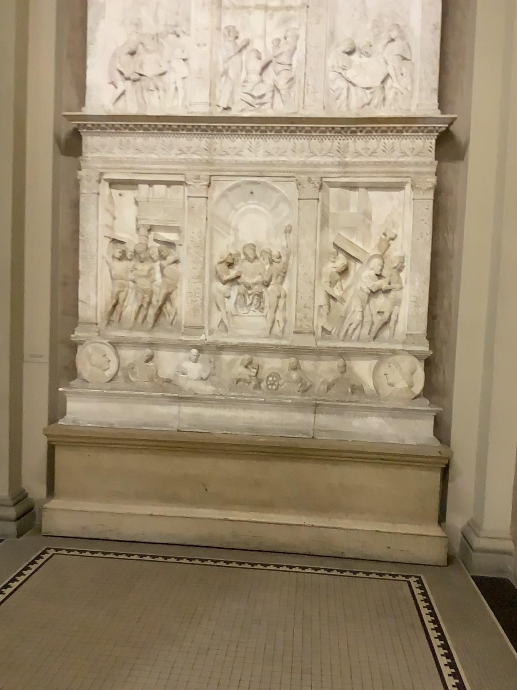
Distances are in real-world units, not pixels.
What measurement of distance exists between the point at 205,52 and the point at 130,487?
3031mm

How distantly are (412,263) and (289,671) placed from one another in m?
2.63

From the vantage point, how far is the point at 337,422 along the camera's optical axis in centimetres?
404

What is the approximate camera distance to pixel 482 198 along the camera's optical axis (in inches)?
156

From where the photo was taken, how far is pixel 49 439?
421 centimetres

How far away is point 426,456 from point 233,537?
1.41 meters

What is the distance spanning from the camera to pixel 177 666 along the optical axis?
2685mm

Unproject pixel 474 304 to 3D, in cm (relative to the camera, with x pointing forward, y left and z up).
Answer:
(401, -146, 27)

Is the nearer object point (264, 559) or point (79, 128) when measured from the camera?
point (264, 559)

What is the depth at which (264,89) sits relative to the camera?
405cm

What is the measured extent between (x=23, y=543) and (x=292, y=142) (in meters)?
3.23

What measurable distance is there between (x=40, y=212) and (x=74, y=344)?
0.95 m

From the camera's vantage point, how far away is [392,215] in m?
4.06

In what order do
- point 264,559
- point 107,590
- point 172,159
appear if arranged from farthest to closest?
1. point 172,159
2. point 264,559
3. point 107,590

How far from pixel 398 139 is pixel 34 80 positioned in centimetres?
254

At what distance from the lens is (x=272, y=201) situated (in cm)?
413

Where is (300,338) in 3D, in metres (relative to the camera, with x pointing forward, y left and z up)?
(4.14, -0.29, 0.04)

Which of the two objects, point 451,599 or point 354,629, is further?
point 451,599

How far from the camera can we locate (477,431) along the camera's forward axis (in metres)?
3.97

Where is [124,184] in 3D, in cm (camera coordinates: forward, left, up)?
(418, 94, 112)

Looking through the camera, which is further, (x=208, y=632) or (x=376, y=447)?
(x=376, y=447)

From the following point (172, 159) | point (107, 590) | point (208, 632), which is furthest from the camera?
point (172, 159)

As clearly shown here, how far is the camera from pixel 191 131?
409 cm
